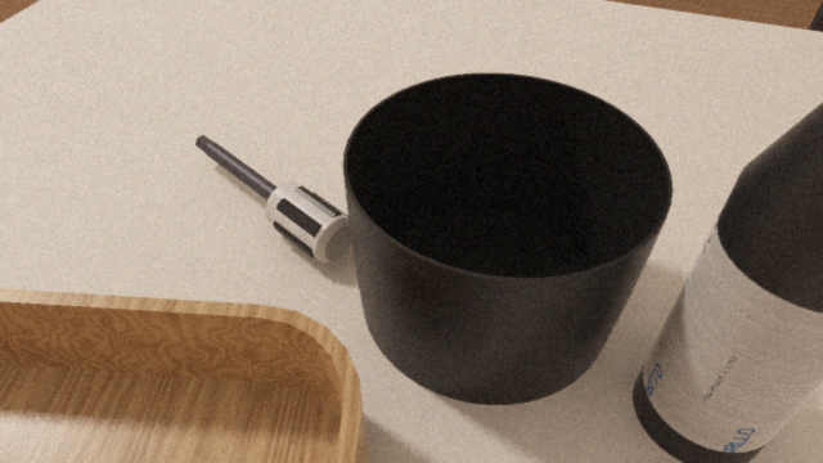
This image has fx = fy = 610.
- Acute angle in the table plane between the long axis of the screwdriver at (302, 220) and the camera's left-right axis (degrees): 43
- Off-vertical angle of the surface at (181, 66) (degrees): 90
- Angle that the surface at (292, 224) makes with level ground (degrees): 67
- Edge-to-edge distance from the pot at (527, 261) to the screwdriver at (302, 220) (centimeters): 0.9
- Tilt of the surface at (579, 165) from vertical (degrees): 2
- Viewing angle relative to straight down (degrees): 45
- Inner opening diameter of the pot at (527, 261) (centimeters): 11.3
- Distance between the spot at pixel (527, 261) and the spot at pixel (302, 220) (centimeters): 10.5
